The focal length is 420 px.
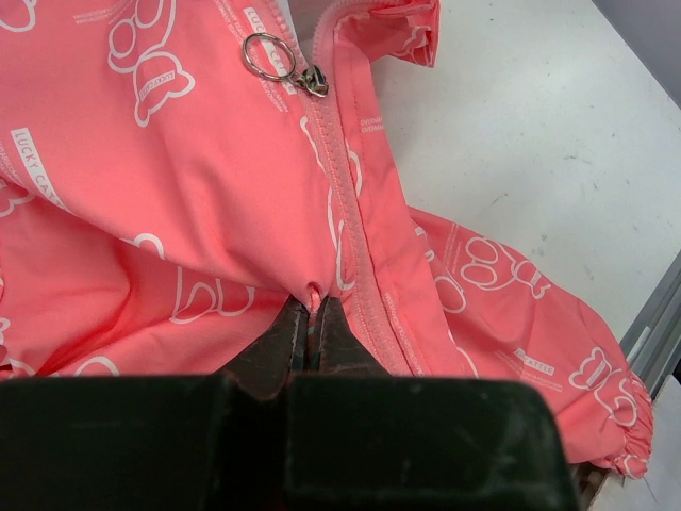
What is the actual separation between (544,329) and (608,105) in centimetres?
31.5

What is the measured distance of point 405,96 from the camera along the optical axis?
341 mm

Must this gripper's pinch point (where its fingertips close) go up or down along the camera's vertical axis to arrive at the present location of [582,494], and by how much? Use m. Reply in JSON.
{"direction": "down", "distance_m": 0.143}

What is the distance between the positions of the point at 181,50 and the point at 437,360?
0.518 feet

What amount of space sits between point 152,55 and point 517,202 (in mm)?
295

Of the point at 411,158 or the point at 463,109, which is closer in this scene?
the point at 411,158

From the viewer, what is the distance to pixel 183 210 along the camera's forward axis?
0.148 m

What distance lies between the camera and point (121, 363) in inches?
6.04

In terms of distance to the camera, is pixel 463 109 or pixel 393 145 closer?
pixel 393 145

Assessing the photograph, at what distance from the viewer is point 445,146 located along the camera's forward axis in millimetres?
339

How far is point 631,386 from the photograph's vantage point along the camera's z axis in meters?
0.285

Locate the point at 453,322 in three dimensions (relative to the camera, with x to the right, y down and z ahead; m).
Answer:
(0.072, 0.037, 0.249)

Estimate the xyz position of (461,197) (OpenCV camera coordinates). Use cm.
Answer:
(10.1, -4.9, 32.8)

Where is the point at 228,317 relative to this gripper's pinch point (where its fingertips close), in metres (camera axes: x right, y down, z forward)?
(-0.034, 0.005, 0.009)

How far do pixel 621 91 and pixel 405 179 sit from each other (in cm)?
34.1

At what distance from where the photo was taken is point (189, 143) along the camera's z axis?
148 mm

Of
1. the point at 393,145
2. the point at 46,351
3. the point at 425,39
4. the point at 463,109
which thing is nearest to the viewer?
the point at 46,351

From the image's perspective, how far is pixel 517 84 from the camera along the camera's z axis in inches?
15.82

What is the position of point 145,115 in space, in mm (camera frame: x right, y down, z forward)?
(-73, -56, 161)

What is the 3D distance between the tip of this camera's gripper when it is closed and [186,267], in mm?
48

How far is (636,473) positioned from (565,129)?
0.302m

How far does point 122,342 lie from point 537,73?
0.448 meters

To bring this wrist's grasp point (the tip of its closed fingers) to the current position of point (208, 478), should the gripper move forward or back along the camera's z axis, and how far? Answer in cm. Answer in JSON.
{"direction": "back", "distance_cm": 11.4}

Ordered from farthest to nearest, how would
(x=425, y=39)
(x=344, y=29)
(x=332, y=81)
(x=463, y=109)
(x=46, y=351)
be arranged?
(x=463, y=109) > (x=425, y=39) > (x=344, y=29) > (x=332, y=81) > (x=46, y=351)

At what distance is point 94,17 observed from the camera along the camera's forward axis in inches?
7.33

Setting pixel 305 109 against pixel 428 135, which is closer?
pixel 305 109

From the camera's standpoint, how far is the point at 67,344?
0.158 m
